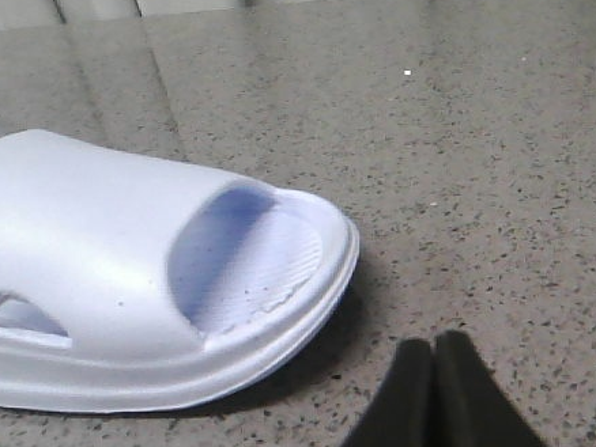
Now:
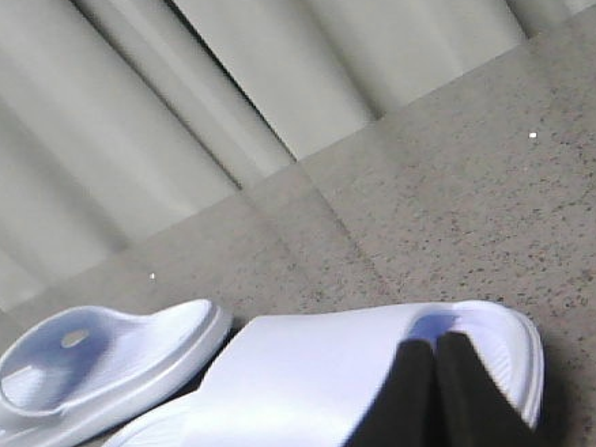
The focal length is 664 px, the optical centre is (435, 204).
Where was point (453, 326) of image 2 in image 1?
[268, 212]
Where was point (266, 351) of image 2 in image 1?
[38, 160]
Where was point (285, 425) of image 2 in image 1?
[33, 242]
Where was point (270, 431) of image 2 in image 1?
[12, 242]
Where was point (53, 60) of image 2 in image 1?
out of view
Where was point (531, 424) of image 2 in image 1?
[322, 316]
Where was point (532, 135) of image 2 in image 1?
[407, 72]
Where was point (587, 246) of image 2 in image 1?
[428, 183]
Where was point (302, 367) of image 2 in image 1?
[78, 189]
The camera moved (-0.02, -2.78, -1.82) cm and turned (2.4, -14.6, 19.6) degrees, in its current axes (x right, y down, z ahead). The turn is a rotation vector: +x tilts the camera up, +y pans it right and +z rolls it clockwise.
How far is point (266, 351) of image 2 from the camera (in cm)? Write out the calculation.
In image 1: (38, 160)
Lens distortion: small
With the camera's turn undone = (38, 160) rotated by (-2.4, 14.6, -19.6) degrees = (250, 285)
Disparity in y = 285 − 351 = -66 px
Pixels from centre = 285 − 204 = 81 px
Depth = (focal length × move down − pixels from centre × move ahead) / disparity = (664 × (-2.78) − 81 × (-1.82)) / (-66) = (-1845.92 − (-147.42)) / (-66) = -1698.5 / (-66) = 25.7 cm
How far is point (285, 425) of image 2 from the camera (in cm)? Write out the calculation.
In image 1: (33, 242)
Lens distortion: small
With the camera's turn undone = (33, 242) rotated by (-2.4, 14.6, -19.6) degrees = (268, 357)
Disparity in y = 357 − 425 = -68 px
Pixels from centre = 357 − 204 = 153 px
Depth = (focal length × move down − pixels from centre × move ahead) / disparity = (664 × (-2.78) − 153 × (-1.82)) / (-68) = (-1845.92 − (-278.46)) / (-68) = -1567.46 / (-68) = 23.1 cm
